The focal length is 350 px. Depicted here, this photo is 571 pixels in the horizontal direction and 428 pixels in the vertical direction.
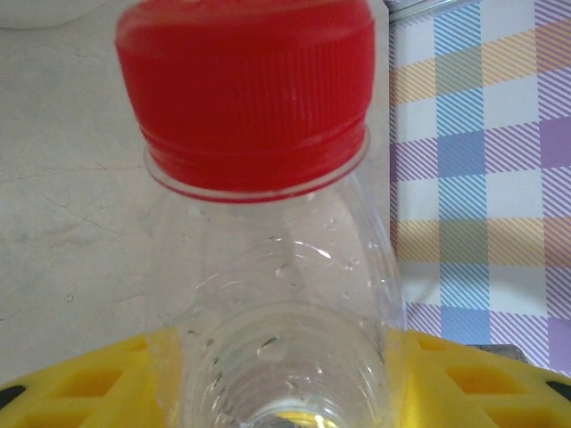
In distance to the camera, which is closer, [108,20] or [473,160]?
[108,20]

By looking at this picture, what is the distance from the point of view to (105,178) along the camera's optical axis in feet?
0.839

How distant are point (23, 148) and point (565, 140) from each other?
0.773 m

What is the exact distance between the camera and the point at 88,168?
0.246 m

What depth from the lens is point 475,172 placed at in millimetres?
690

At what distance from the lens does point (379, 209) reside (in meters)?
0.668

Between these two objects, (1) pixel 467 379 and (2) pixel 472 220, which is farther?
(2) pixel 472 220

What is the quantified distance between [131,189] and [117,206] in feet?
0.059

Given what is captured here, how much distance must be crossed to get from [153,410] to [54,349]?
0.199 meters

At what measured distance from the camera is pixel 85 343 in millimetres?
240

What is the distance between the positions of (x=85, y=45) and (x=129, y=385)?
0.264 metres

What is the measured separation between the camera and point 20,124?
0.215m

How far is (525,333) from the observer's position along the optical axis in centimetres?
62.4

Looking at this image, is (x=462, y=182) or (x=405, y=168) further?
(x=405, y=168)

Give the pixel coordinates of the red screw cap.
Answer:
(248, 85)

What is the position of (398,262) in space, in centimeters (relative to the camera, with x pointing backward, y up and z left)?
(-77.0, -10.4, -26.0)

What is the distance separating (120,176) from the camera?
0.265 metres

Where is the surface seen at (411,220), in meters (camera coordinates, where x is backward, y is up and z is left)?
(-0.759, -0.012, -0.285)
